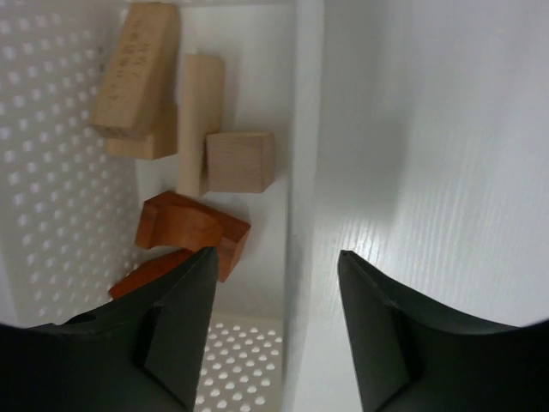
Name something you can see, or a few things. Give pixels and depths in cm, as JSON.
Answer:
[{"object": "tray", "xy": [296, 103], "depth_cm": 18.9}, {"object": "tan cube", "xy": [240, 162], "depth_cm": 16.9}]

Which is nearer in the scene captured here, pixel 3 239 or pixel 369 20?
pixel 3 239

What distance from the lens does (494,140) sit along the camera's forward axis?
17.7 cm

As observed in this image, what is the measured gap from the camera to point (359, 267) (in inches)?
4.64

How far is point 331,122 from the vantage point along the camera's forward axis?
0.619 feet

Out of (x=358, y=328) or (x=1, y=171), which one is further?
(x=1, y=171)

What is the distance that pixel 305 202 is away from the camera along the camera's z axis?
203mm

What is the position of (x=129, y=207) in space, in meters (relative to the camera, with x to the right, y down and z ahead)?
(-0.096, -0.002, 0.213)

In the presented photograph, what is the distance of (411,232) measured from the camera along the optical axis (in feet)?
0.65

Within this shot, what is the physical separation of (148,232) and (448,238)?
6.83 inches

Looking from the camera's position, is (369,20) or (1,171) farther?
(369,20)

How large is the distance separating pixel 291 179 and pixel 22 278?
0.453 feet

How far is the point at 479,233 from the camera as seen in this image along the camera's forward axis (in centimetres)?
19.2

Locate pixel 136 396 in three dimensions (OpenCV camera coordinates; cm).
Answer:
(-3.0, 3.9, 6.9)

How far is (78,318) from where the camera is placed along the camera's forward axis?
0.08 metres

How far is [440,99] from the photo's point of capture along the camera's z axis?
0.18 m

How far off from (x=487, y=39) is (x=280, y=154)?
0.12m

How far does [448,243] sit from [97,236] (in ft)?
0.66
